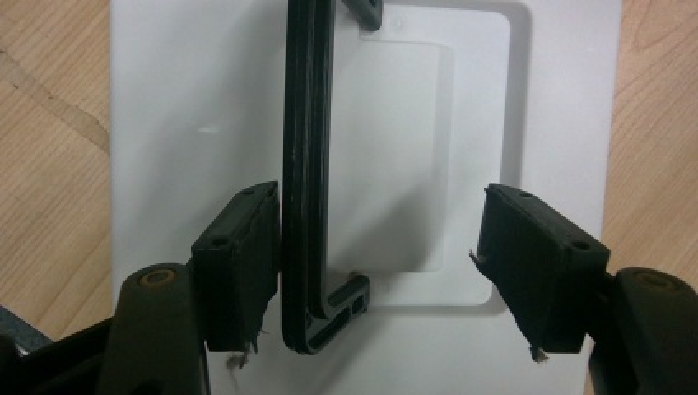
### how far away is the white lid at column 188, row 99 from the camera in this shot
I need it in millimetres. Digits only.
131

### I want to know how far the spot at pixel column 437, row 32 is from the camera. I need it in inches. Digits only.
5.2

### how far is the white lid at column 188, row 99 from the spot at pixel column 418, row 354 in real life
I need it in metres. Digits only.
0.130

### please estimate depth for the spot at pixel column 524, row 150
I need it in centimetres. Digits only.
13.6

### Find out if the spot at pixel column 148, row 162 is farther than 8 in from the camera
Nope.

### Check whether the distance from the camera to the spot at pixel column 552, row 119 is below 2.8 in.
Nope.

